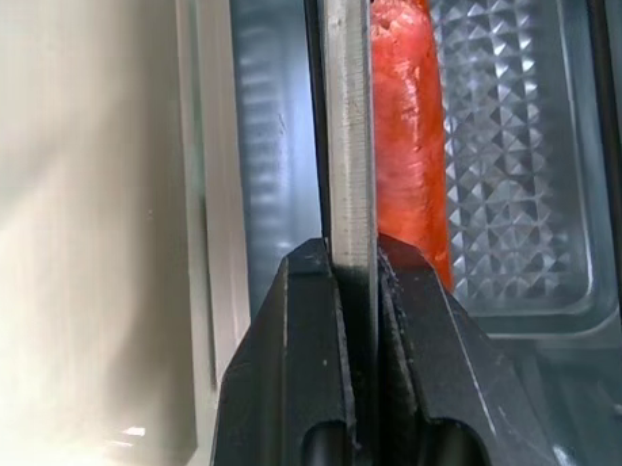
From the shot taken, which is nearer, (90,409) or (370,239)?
(370,239)

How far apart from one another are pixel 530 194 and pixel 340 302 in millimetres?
276

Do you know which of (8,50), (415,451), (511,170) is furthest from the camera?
(511,170)

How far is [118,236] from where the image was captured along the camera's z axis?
21.3 centimetres

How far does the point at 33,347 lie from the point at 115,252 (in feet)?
0.166

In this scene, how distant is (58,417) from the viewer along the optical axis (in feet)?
0.583

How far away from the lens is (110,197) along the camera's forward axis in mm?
212

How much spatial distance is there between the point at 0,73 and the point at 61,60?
0.095 feet

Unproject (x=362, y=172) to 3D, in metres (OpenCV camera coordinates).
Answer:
(0.007, -0.008, 0.074)

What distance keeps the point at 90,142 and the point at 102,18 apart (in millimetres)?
56

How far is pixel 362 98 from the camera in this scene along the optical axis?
0.246 ft

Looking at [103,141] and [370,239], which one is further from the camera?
[103,141]

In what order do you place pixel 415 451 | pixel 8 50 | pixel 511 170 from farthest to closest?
pixel 511 170 > pixel 8 50 > pixel 415 451

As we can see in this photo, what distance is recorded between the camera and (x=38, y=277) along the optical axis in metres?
0.177

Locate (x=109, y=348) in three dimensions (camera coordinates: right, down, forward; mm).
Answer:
(-77, 44, 201)

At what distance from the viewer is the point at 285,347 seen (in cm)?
6.4

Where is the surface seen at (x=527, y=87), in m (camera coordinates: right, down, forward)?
(0.128, -0.086, 0.317)

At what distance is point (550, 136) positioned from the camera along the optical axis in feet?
1.027

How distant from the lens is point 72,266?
190mm

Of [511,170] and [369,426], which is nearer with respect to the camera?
[369,426]

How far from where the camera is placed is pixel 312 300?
2.76 inches

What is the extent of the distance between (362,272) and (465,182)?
0.267 m

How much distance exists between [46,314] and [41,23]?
0.348ft
